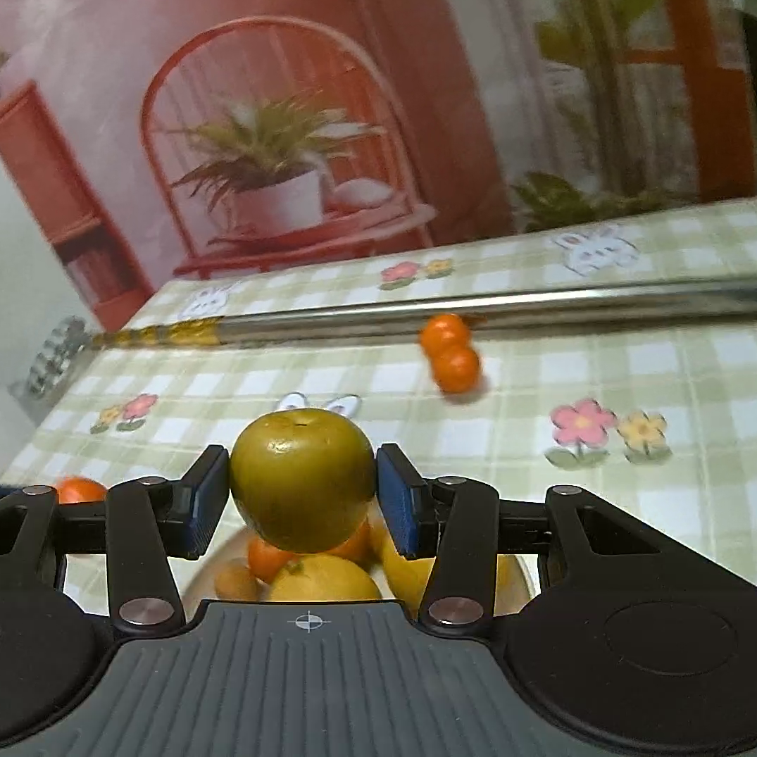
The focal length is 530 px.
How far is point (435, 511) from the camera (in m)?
0.100
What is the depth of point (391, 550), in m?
0.231
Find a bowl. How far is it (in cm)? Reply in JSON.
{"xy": [204, 574], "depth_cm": 28.7}
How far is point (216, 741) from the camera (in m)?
0.038
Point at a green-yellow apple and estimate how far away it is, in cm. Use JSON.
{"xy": [303, 490], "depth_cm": 12.9}
